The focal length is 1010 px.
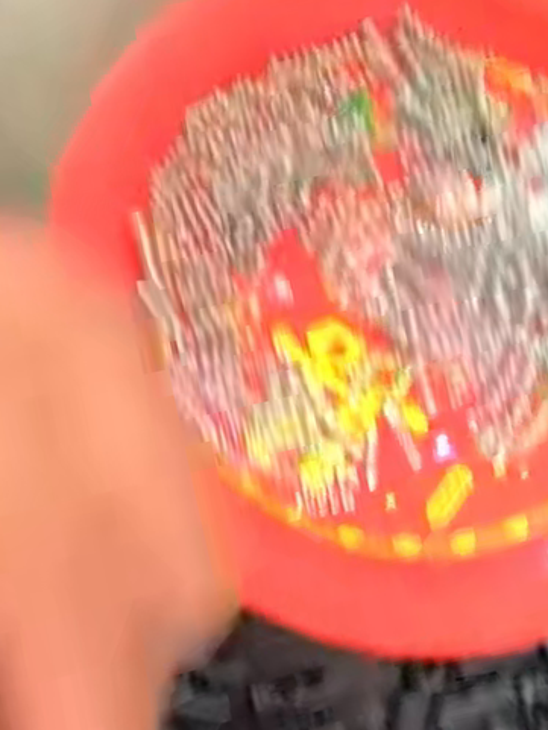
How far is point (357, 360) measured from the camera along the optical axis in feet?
0.780

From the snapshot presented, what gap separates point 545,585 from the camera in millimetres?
223

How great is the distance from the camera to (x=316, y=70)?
0.251 metres

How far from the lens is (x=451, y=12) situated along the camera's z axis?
255 millimetres

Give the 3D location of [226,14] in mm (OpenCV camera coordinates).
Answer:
(-11, -86, 246)

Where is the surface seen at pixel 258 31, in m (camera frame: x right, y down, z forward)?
(-0.004, -0.083, 0.249)

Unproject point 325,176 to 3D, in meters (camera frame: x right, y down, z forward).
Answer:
(0.013, -0.046, 0.247)

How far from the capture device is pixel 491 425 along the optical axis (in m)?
0.236

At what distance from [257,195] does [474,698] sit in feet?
0.410

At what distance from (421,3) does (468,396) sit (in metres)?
0.101

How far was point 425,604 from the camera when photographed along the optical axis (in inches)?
8.73

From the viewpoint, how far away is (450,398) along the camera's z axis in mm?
236

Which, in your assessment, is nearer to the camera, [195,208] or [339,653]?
[339,653]

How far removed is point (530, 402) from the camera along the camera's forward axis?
23.6 centimetres

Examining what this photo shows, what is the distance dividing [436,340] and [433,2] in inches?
3.45

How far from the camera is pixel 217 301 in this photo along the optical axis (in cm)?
23.9

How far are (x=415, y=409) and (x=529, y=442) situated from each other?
2.8 centimetres

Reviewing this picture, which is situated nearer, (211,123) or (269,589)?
(269,589)

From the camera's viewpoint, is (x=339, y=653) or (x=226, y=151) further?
(x=226, y=151)

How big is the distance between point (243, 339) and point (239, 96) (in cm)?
6.0

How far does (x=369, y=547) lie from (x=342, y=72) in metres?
0.116
